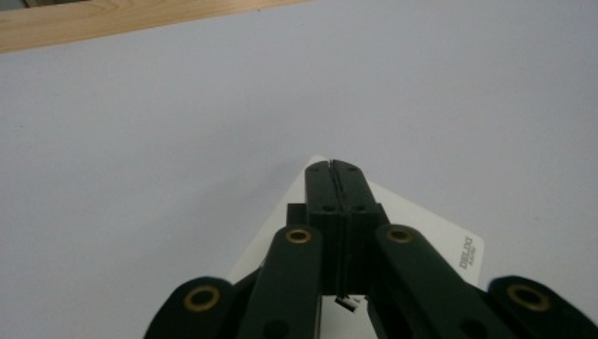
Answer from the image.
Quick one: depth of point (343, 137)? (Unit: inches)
7.4
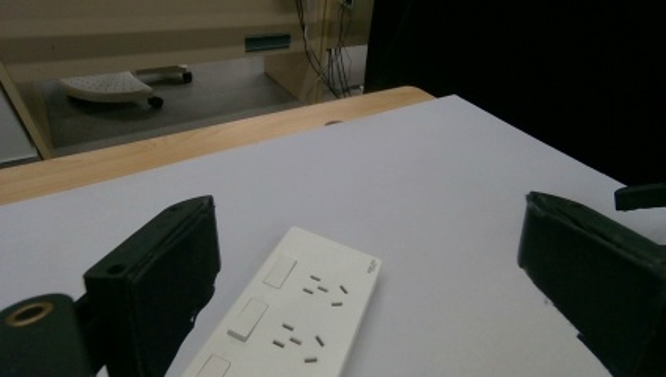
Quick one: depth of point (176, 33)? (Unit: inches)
51.6
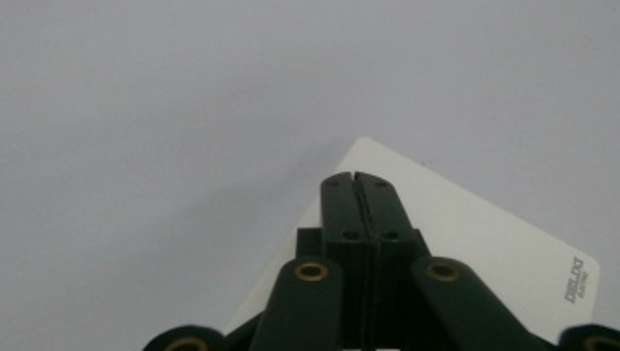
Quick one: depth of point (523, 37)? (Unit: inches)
8.4
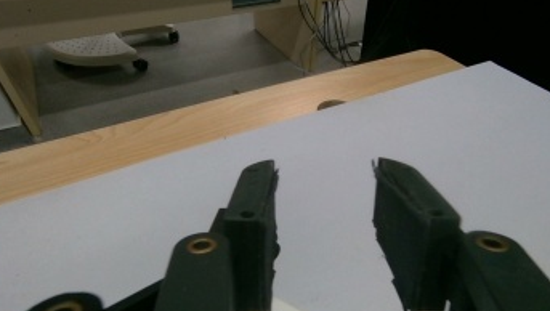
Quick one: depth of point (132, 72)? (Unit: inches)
68.0
